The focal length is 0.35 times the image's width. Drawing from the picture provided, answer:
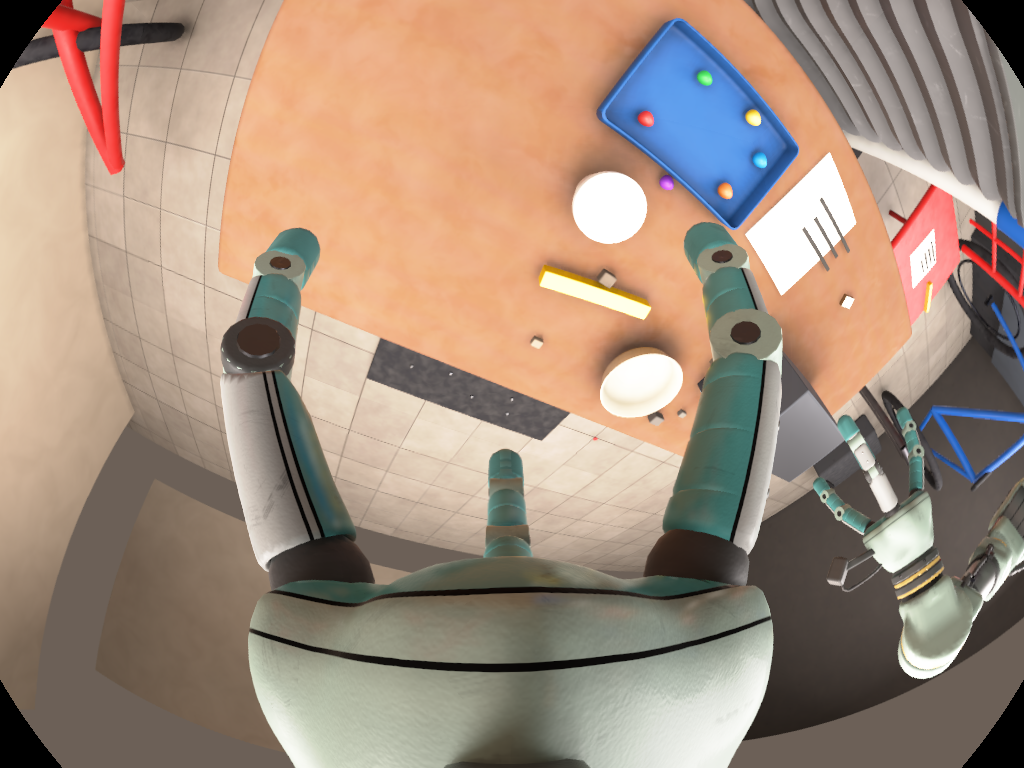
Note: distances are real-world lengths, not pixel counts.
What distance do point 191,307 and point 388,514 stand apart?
2006 mm

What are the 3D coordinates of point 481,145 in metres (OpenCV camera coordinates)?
(-0.029, -0.229, 0.289)

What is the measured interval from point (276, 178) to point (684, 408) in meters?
0.674

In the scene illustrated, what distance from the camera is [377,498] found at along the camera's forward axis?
2344 mm

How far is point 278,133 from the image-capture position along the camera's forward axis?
0.822 ft

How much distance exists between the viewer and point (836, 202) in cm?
28.9

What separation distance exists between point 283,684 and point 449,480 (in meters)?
2.236

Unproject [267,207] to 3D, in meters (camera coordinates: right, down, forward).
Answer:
(-0.280, -0.202, 0.306)

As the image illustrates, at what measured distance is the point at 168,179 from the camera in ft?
2.510

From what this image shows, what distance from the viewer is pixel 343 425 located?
1.774m

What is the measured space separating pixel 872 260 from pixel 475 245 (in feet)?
2.056

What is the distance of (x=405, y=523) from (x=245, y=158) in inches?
110.46

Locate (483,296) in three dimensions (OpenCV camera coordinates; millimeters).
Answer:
(-34, -103, 410)

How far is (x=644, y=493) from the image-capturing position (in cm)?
238.8

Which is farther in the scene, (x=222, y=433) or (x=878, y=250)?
(x=222, y=433)

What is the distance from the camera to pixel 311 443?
59 mm

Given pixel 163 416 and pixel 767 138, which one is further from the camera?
pixel 163 416

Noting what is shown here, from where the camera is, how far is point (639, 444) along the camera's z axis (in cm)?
195.2

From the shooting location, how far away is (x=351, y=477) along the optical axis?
2.149 metres

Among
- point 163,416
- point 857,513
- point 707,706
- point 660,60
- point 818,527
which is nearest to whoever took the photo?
point 707,706

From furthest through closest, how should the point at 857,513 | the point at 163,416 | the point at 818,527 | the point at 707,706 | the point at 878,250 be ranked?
the point at 818,527, the point at 163,416, the point at 878,250, the point at 857,513, the point at 707,706

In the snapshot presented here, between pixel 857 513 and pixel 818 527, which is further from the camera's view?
pixel 818 527

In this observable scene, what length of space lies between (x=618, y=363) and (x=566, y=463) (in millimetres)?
1699
